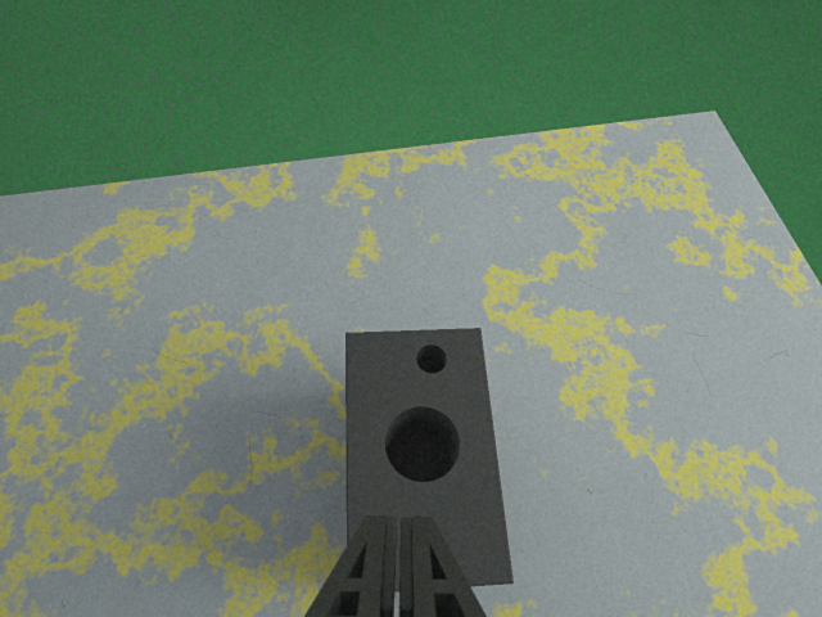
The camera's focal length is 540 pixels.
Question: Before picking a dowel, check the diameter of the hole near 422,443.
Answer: approx. 0.8 inches

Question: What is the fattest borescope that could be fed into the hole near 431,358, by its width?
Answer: approx. 0.4 inches

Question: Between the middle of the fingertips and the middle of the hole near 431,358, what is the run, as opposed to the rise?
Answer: approx. 2.1 inches

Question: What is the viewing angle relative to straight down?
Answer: approx. 27°

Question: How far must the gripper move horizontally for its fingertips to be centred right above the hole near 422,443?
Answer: approx. 1.1 inches

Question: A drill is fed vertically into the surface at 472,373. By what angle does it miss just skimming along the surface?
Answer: approx. 90°

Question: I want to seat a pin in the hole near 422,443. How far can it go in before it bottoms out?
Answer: approx. 1.0 inches

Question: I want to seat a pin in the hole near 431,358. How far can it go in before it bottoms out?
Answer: approx. 0.5 inches

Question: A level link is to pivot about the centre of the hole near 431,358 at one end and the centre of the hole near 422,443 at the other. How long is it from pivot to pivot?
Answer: approx. 1.0 inches

